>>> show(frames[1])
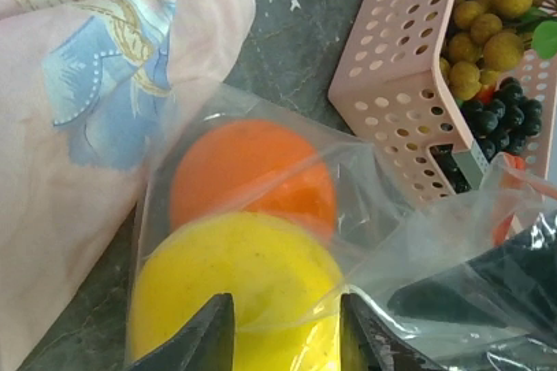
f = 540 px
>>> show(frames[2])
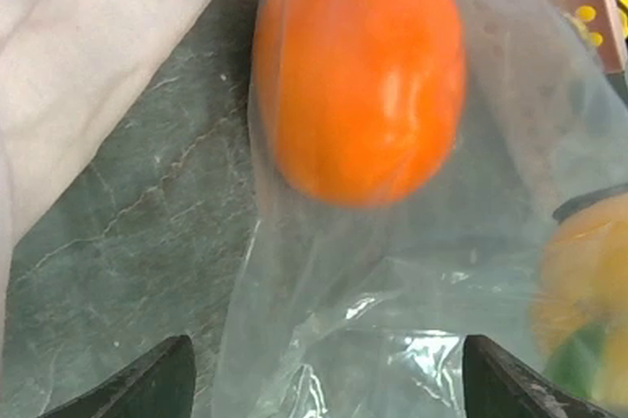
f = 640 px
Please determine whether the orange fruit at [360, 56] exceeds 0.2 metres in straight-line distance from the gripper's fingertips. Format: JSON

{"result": false}

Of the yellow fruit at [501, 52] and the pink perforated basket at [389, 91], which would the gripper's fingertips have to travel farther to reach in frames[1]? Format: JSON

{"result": "yellow fruit"}

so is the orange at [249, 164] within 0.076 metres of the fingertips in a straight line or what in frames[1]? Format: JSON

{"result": false}

